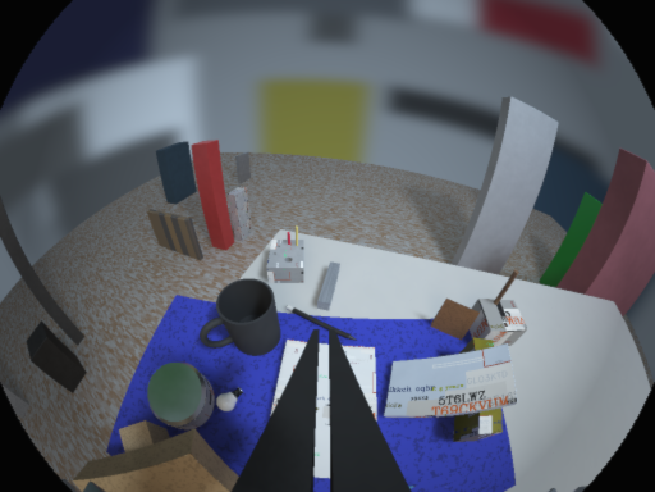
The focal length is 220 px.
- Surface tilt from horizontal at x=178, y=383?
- Approx. 0 degrees
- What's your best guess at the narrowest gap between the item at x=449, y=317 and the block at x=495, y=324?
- Approx. 2 cm
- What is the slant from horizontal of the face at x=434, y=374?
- Approx. 31 degrees
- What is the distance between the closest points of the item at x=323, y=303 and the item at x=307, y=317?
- Approx. 2 cm
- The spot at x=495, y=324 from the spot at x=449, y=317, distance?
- Approx. 8 cm
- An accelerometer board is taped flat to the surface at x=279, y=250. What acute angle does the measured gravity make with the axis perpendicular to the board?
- Approx. 0 degrees
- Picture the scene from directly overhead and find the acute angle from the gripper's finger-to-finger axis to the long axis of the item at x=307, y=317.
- Approx. 28 degrees
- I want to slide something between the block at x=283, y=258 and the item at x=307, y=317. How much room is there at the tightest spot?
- Approx. 5 cm
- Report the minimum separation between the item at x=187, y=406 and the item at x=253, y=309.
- Approx. 3 cm
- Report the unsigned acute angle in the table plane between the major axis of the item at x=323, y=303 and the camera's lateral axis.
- Approx. 78 degrees
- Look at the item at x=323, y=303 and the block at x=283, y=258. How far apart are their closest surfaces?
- Approx. 4 cm
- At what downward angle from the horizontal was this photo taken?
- Approx. 36 degrees
